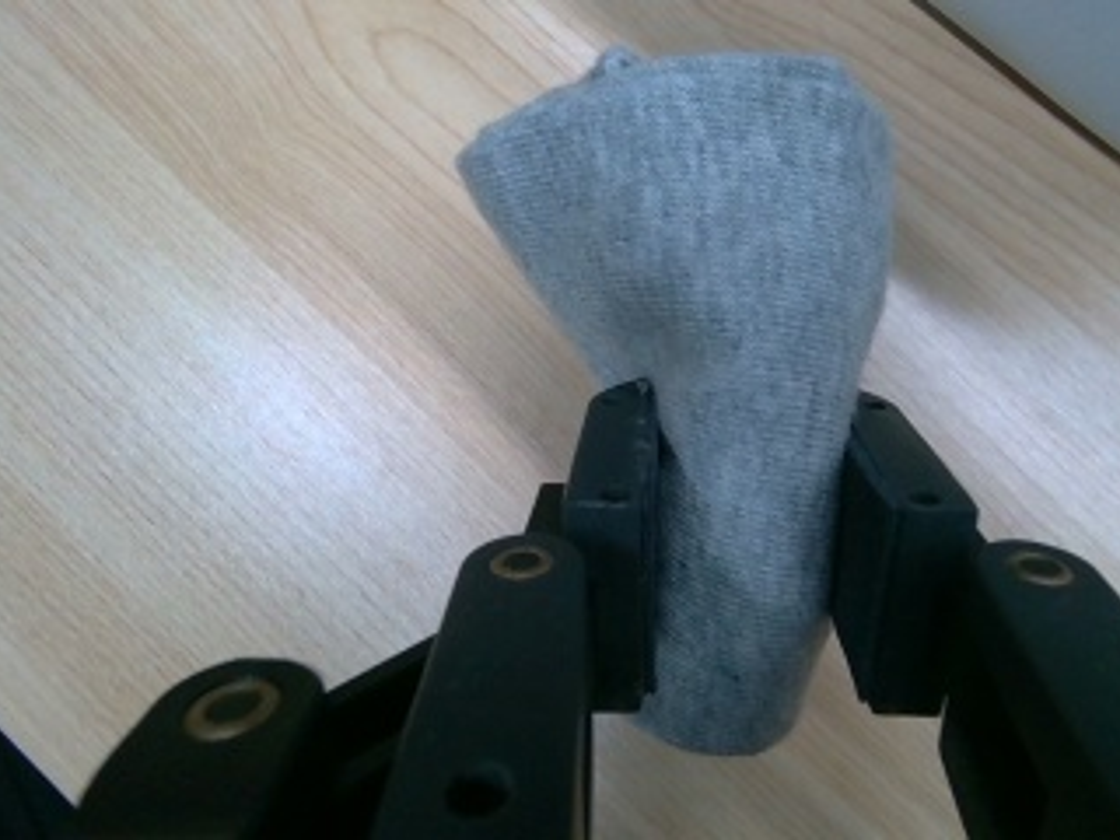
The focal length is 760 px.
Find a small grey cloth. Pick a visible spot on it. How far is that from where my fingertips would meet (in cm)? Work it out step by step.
Where the fingertips would meet: at (734, 464), depth ≈ 11.2 cm
Small grey cloth: at (684, 183), depth ≈ 7.9 cm
Forward = object depth - fingertip depth = 7.9 - 11.2 = -3.3 cm
Right of the fingertips ≈ -0.8 cm
Down from the fingertips ≈ -3.1 cm
Straight-line distance = √(forward² + right² + down²) = √((-3.3)² + (-0.8)² + (-3.1)²) = 4.6 cm
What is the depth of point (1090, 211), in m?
0.140
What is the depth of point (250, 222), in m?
0.143
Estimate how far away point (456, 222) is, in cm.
14.2
